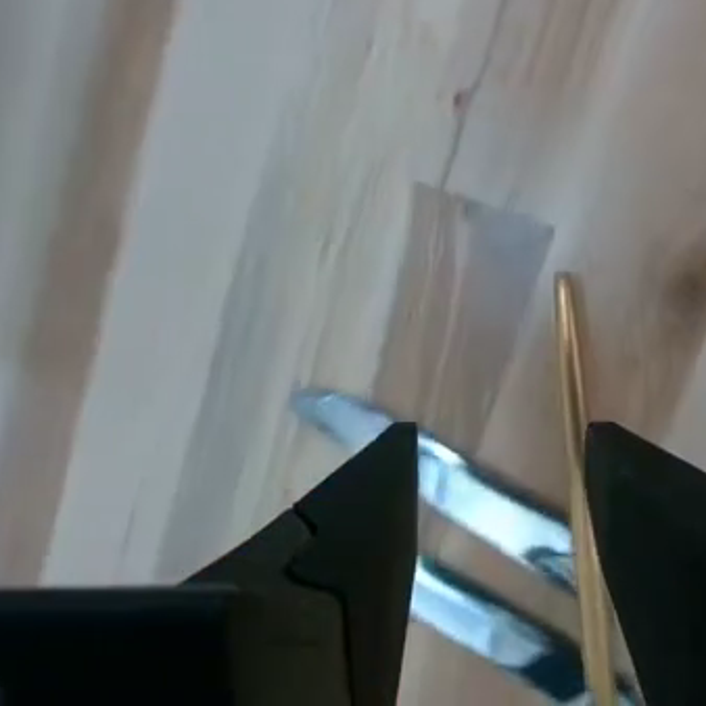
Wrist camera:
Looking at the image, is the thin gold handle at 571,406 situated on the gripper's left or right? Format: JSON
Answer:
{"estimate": "right"}
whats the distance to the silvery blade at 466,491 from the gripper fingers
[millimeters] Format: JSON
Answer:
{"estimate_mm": 81}
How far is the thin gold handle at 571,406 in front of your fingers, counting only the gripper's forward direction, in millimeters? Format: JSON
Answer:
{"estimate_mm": 63}
